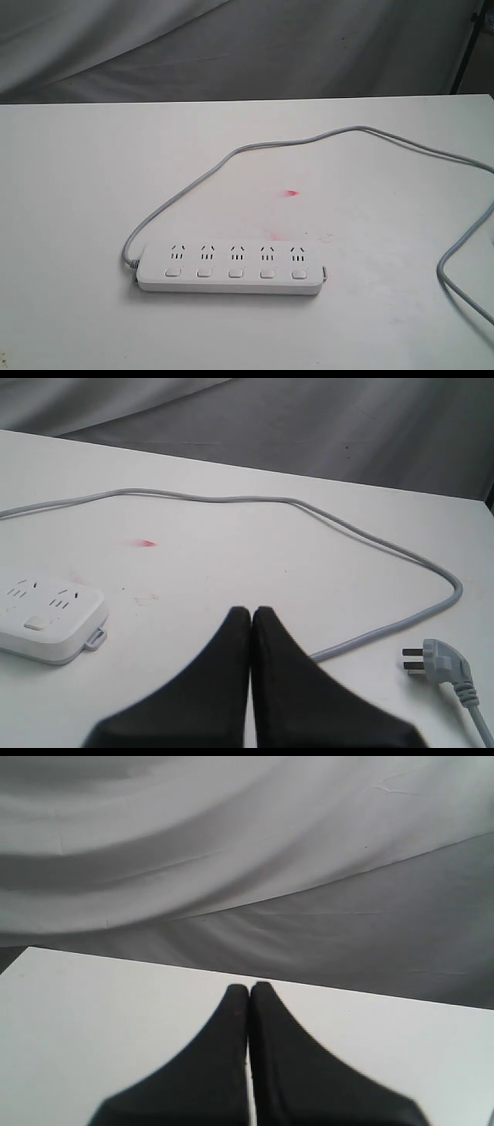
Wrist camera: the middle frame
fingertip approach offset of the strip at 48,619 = 17.8cm
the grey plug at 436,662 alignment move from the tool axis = 14.9cm to the right, 11.4cm down
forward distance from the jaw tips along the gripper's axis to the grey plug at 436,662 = 14.7cm
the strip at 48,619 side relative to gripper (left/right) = left
